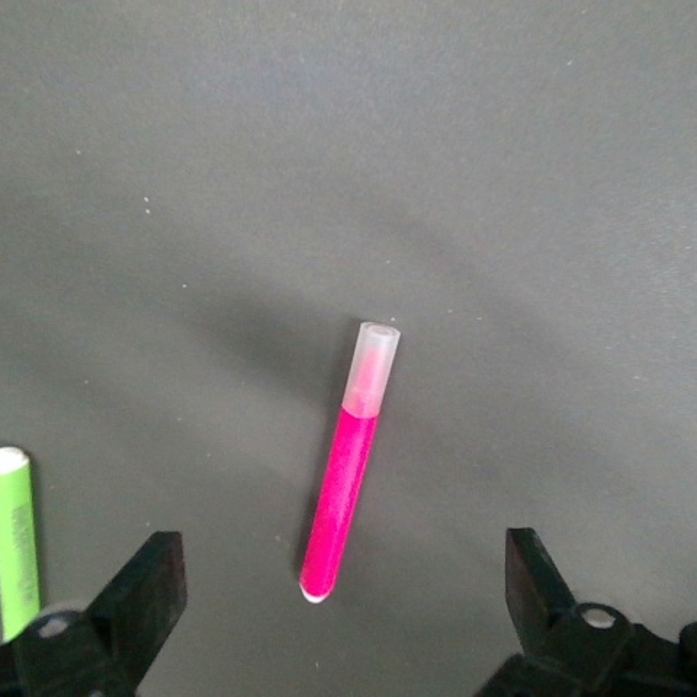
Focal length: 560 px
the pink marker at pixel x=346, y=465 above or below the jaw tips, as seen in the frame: Above.
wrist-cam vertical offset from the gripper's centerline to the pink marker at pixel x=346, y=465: Up by 13 millimeters.
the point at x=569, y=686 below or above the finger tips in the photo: Below.
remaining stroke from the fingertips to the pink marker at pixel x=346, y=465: 62 millimeters.
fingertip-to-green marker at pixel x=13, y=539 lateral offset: Left by 148 millimeters.
